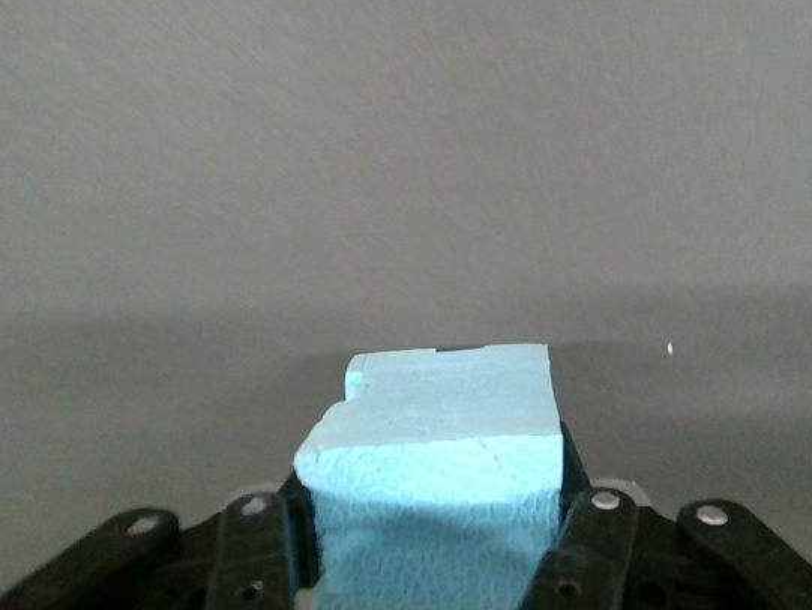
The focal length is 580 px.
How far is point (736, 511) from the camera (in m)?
0.108
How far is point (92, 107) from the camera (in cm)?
21.3
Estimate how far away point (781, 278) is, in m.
0.217
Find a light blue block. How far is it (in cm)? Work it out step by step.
Position in the image: (431, 471)
Opposite edges: (299, 477), (562, 477)
Apparent size = 562 - 299 = 263 px
True size ≈ 5.7 cm
Distance = focal length · true size / apparent size = 580 · 5.7 / 263 = 12.6 cm
